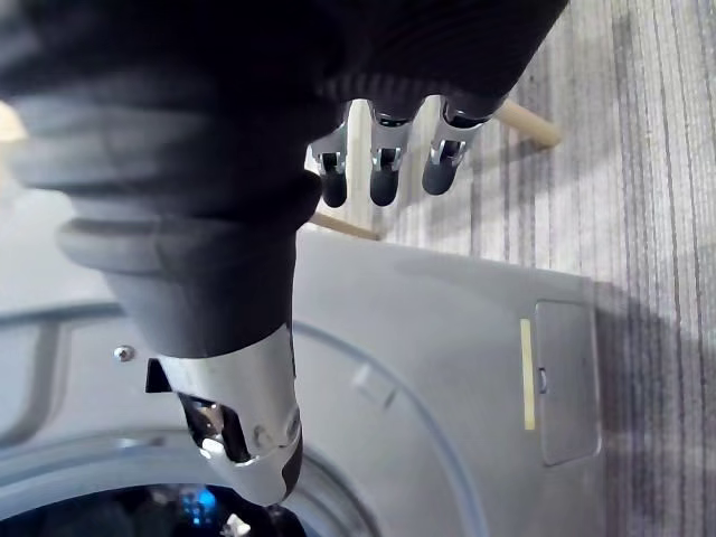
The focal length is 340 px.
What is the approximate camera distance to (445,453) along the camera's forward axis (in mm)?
260

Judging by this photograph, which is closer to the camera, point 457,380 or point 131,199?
point 131,199

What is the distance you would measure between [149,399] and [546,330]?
1.356ft

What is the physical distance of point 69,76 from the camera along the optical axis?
0.043 meters

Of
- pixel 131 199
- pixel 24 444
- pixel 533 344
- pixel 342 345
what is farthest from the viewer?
pixel 533 344

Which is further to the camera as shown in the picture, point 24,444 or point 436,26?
point 24,444

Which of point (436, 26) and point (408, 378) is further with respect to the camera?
point (408, 378)

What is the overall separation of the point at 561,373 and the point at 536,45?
0.414 meters

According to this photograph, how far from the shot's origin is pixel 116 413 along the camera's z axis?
172 mm

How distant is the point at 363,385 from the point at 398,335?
0.166ft

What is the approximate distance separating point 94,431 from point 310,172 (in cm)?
18.4

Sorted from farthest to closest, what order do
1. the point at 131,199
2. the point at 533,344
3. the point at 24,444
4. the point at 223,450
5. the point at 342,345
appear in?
the point at 533,344 > the point at 342,345 > the point at 24,444 > the point at 223,450 > the point at 131,199

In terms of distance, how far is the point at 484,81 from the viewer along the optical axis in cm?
8.2

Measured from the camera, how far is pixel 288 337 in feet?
0.256

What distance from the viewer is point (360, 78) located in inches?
2.72

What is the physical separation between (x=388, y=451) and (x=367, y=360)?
64 mm

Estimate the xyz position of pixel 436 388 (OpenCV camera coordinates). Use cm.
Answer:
(7.0, 8.6, 26.9)

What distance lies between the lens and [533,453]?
0.326 metres

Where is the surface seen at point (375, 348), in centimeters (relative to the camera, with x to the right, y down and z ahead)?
(2.0, 4.9, 24.8)

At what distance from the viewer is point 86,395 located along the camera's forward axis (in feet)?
0.553

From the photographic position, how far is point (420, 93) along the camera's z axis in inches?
3.23

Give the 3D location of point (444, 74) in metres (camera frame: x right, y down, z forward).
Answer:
(0.022, -0.047, 0.076)

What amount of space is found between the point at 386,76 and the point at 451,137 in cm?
7.5
